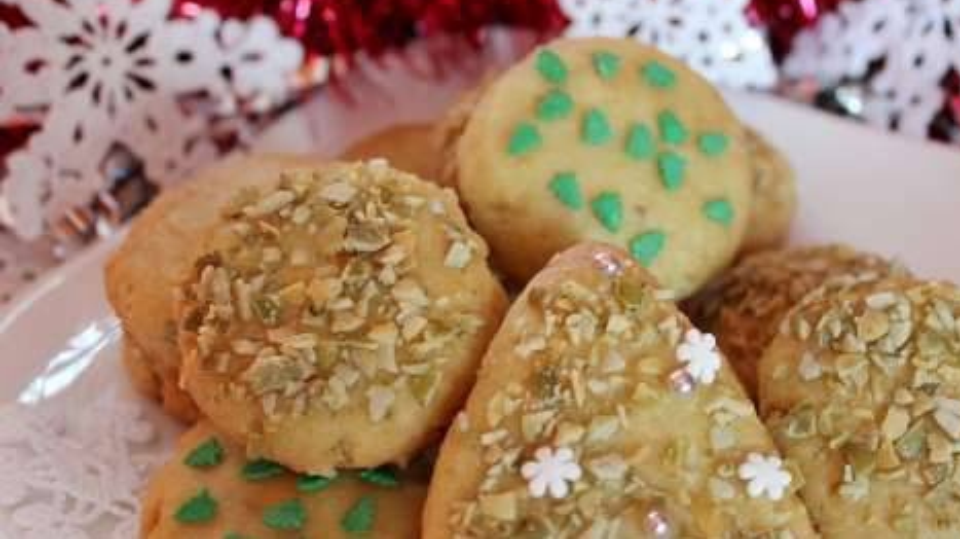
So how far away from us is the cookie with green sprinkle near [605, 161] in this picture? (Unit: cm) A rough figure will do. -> 41 cm
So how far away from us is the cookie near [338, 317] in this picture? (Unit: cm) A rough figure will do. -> 38 cm
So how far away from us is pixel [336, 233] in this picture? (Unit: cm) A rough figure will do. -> 38 cm
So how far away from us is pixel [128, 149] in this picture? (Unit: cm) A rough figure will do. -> 49 cm
